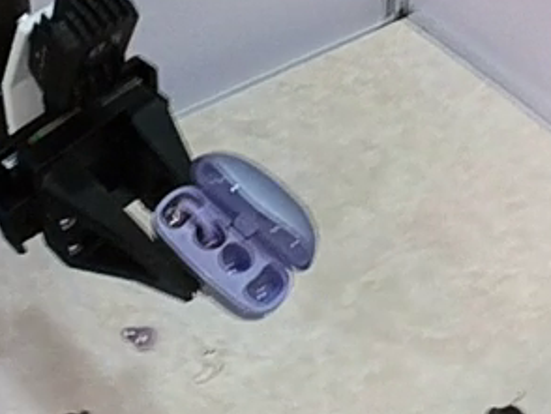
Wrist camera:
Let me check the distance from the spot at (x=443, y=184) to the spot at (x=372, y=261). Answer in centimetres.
I'd say 13.0 centimetres.
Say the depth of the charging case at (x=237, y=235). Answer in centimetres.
Its depth is about 25.6 centimetres.
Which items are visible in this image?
A black gripper, an open purplish-blue case, a small shiny object, a pale mottled surface and light-coloured walls are visible.
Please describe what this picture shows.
A black robotic gripper is positioned beside an open, purplish-blue case with several rounded compartments, while a small shiny object lies nearby on a pale, mottled surface.
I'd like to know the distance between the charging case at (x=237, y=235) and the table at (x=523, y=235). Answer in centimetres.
~46.2 centimetres
